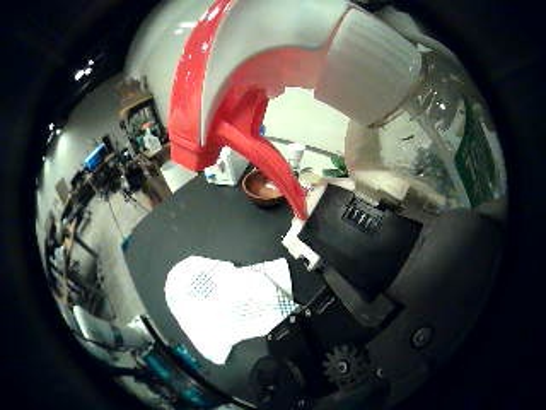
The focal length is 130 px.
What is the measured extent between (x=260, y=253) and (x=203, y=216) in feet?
0.916

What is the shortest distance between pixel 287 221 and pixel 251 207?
0.154m

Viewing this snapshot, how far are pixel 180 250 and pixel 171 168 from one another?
860mm

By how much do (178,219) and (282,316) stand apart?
0.523 metres

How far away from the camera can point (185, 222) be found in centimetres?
46.3

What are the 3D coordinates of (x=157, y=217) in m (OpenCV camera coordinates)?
(-0.535, 0.073, 0.475)

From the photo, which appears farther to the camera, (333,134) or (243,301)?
(333,134)

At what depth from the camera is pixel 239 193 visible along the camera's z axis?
57.0 cm

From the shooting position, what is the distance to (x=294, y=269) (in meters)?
0.355

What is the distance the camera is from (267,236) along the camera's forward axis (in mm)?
432

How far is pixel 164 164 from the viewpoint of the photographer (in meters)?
0.945

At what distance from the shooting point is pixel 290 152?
0.474 meters

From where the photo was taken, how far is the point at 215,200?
543 millimetres

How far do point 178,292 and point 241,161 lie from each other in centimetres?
59.4

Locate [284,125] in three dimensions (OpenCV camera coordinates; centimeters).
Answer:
(5.9, -38.5, 59.0)

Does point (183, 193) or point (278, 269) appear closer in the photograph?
point (278, 269)

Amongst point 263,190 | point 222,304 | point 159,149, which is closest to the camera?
point 222,304

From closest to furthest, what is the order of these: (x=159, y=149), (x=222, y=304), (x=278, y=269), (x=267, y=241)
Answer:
(x=222, y=304) → (x=278, y=269) → (x=267, y=241) → (x=159, y=149)

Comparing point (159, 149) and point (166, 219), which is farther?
point (159, 149)

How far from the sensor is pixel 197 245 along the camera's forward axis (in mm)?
400

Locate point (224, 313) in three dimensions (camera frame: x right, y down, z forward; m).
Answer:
(-0.117, 0.271, 0.239)

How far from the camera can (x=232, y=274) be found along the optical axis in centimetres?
28.8

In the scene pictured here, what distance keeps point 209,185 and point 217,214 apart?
0.690 ft
